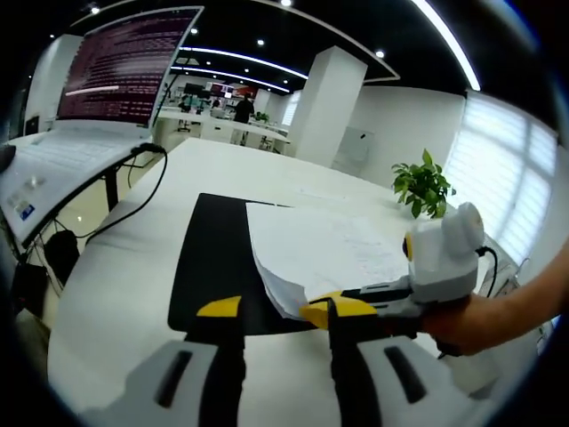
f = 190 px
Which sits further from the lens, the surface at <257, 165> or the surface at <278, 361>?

the surface at <257, 165>

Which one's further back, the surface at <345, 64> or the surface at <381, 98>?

the surface at <381, 98>

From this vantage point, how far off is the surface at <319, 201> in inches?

23.3 inches

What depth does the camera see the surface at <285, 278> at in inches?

10.0 inches

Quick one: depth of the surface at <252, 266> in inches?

10.2 inches

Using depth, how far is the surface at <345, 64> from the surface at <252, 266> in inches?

131.4 inches

